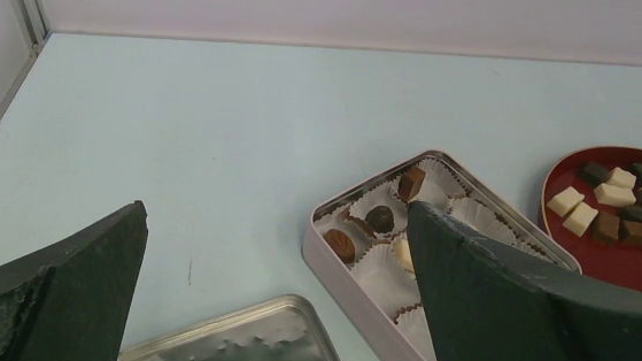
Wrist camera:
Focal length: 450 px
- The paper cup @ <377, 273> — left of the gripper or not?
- No.
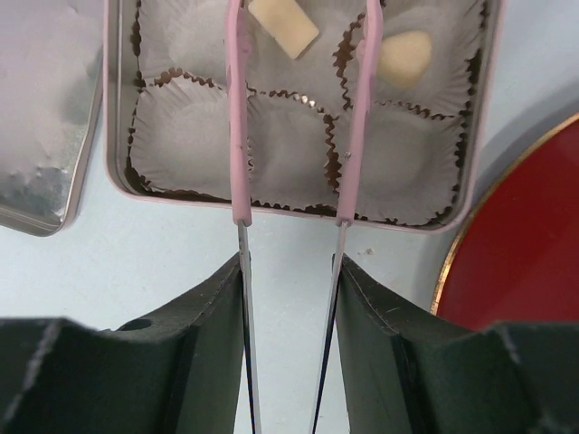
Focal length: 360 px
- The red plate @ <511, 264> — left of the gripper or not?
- No.
